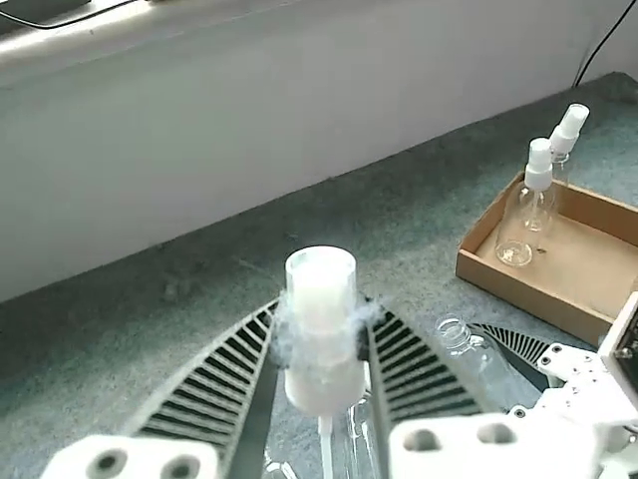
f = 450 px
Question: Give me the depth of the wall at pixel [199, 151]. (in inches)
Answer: 20.3 in.

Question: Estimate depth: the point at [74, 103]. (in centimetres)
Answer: 42.9 cm.

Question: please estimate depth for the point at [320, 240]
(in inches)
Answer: 21.5 in.

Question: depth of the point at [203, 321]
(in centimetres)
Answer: 48.7 cm.

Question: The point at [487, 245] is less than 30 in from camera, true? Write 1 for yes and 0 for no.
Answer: 1

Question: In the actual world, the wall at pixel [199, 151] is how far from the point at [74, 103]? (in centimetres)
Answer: 13.2 cm.

